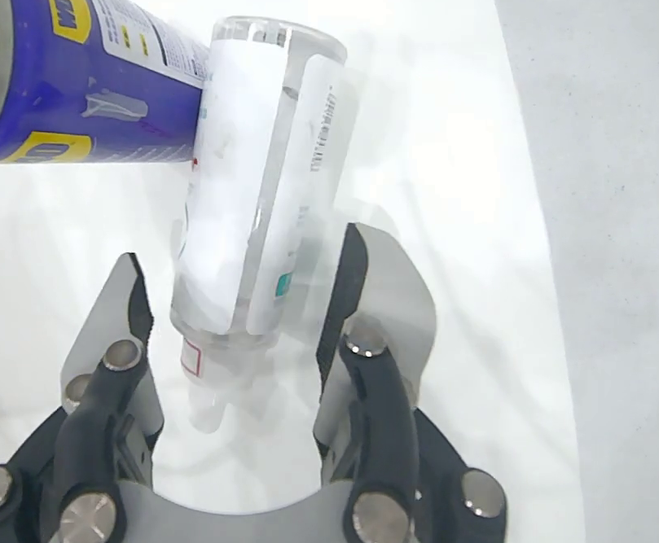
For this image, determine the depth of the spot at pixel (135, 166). About 15.3 centimeters.
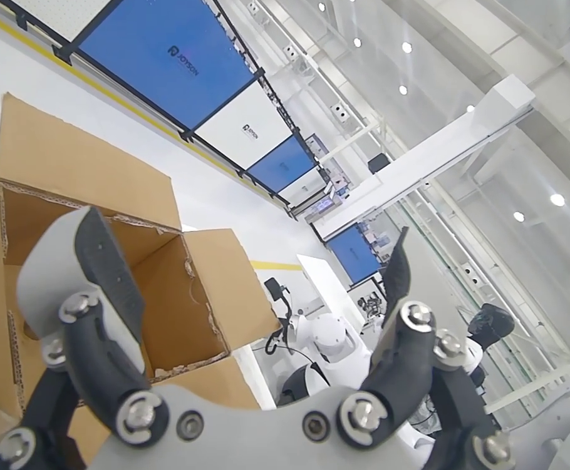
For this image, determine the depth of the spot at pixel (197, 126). About 329.4 centimeters.
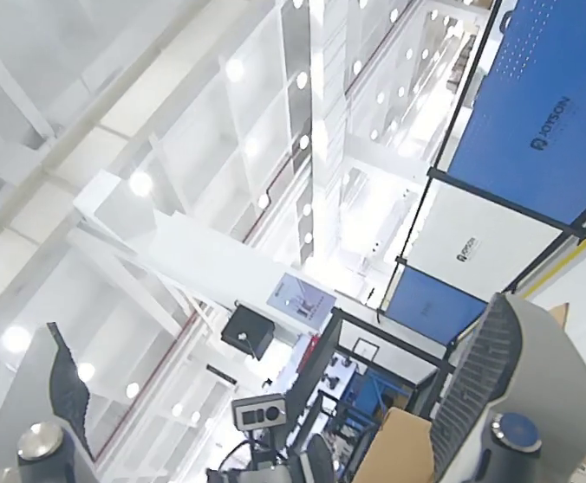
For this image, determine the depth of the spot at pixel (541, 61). About 226.0 centimeters.
